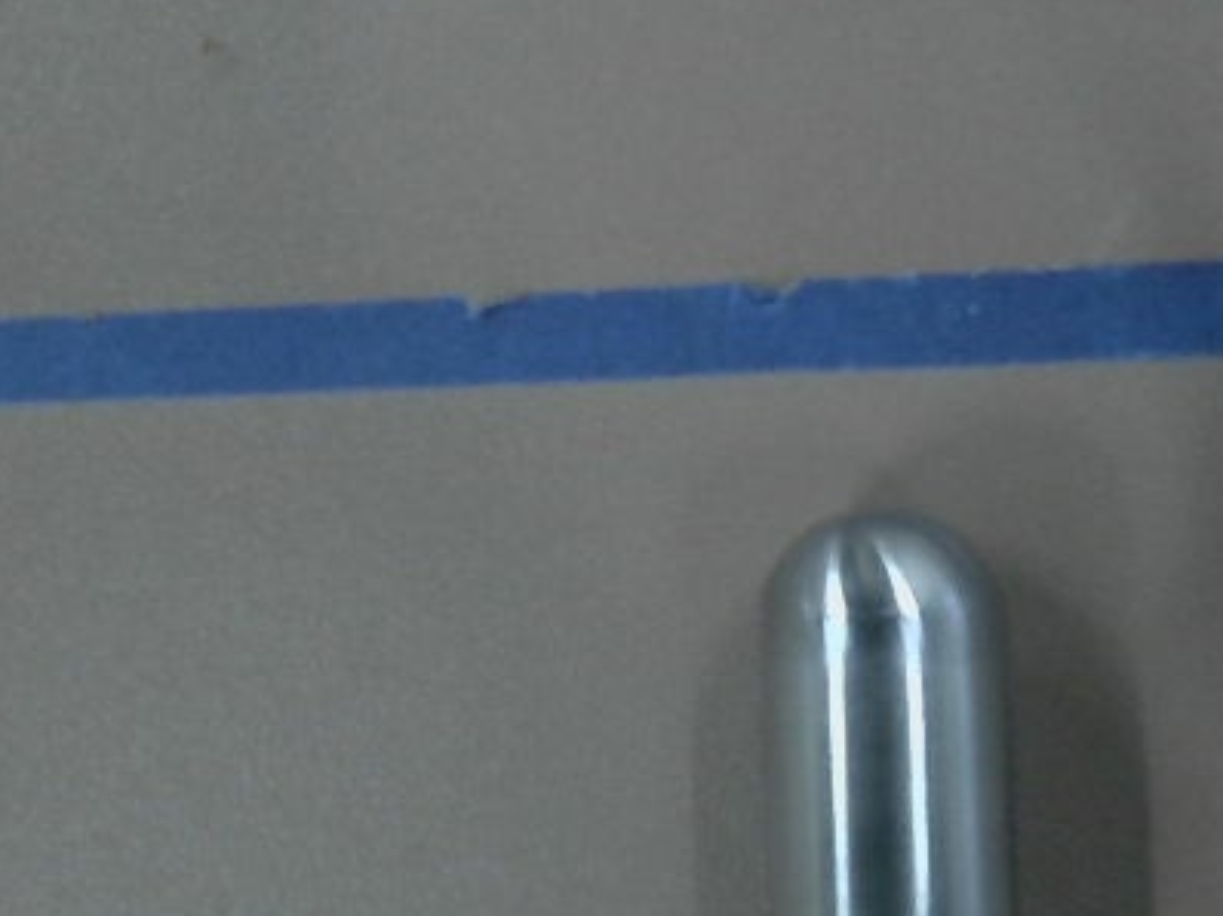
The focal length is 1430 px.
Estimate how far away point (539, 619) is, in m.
0.16
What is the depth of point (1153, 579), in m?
0.15
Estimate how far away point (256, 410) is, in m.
0.16
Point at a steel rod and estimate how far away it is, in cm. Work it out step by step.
Position in the image: (886, 862)
Edge pixels: (779, 844), (1009, 840)
Size in pixels = √((1009 - 779)² + (844 - 840)²) = 230 px
True size ≈ 2.3 cm
Distance from the camera = focal length · true size / size in pixels = 1430 · 2.3 / 230 = 14.3 cm
